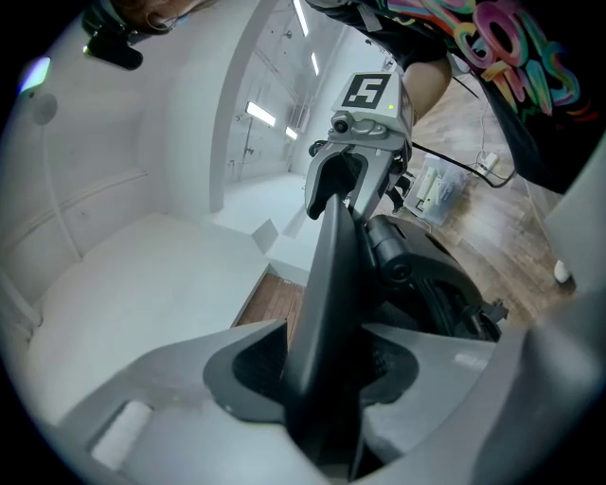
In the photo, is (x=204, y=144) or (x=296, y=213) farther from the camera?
(x=296, y=213)

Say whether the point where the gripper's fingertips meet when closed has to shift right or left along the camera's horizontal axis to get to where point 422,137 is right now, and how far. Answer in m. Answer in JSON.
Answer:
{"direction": "right", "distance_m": 1.697}

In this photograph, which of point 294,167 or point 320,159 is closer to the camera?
point 320,159

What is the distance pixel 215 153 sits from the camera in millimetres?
925

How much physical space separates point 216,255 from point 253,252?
31.9 cm

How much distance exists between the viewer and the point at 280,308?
997mm

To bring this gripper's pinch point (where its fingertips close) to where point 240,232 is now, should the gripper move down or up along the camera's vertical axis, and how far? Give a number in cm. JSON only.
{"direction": "up", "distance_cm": 14.5}

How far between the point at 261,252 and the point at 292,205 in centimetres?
142.2

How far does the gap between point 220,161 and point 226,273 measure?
3.100 ft

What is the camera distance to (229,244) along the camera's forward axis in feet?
3.83

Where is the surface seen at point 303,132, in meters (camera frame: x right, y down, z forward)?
(-0.129, -4.178, 4.528)

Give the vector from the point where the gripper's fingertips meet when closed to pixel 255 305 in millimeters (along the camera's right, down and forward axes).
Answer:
(-381, 391, 842)

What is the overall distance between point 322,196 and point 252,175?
3.71 m

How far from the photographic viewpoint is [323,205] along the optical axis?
0.629 ft

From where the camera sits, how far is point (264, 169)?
144.63 inches

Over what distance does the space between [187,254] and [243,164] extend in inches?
99.23

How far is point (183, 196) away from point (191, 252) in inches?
23.32

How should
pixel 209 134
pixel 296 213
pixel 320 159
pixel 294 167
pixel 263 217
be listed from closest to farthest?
pixel 320 159 < pixel 209 134 < pixel 263 217 < pixel 296 213 < pixel 294 167

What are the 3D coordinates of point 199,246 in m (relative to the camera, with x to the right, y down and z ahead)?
(-0.947, 0.024, 1.086)

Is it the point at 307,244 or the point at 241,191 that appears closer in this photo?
the point at 307,244

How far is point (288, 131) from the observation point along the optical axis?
12.002 feet

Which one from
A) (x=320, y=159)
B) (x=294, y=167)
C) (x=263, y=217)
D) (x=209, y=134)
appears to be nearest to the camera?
(x=320, y=159)

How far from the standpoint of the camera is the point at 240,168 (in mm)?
2627

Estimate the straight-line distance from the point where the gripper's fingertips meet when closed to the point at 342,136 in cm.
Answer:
19.9

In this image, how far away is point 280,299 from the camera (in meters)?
1.06

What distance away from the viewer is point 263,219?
1.34 meters

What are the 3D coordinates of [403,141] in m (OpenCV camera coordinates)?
(0.100, -0.106, 0.112)
